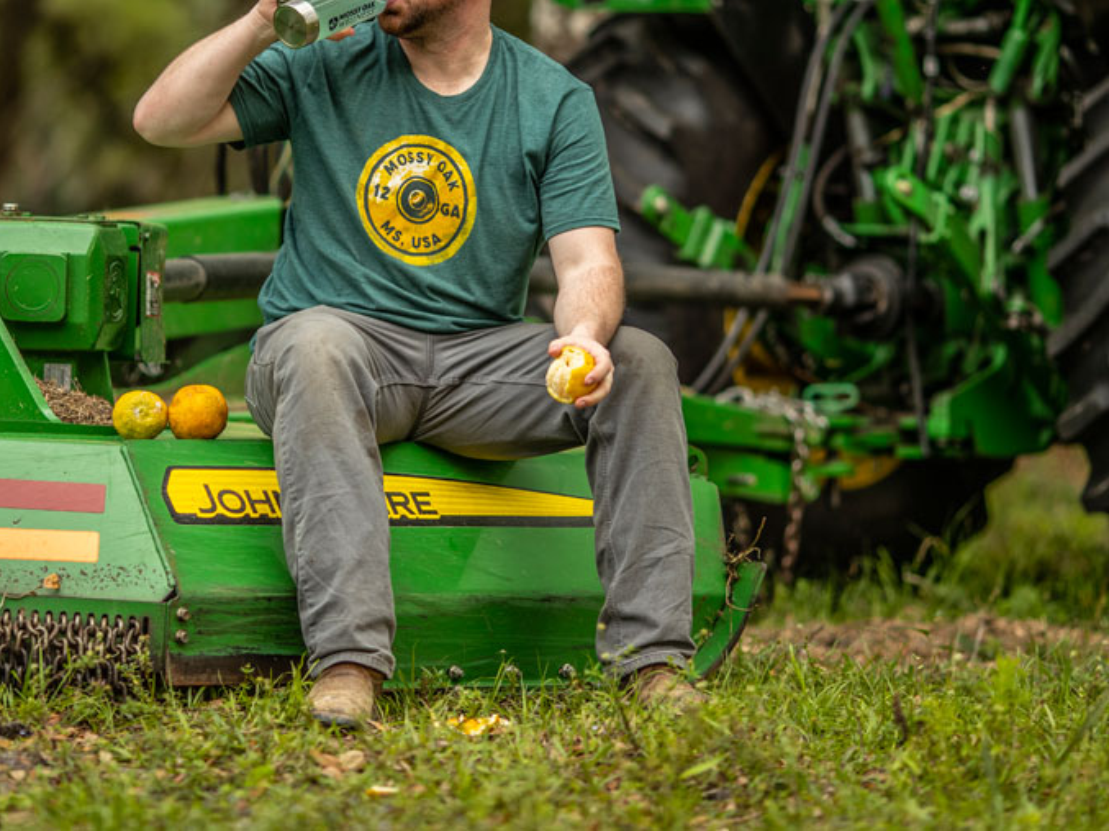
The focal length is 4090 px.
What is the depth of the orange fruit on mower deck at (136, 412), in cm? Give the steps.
Edge pixels: (111, 415), (168, 415)
Actual size ~ 10.0 cm
Size in the image = 168 - 111 = 57 px
Depth = focal length * actual size / size in the image = 4090 * 10.0 / 57 = 717.5 cm
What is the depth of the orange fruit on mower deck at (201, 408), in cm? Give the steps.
Edge pixels: (167, 412), (229, 412)
Actual size ~ 11.1 cm
Size in the image = 229 - 167 = 62 px
Depth = focal length * actual size / size in the image = 4090 * 11.1 / 62 = 732.2 cm
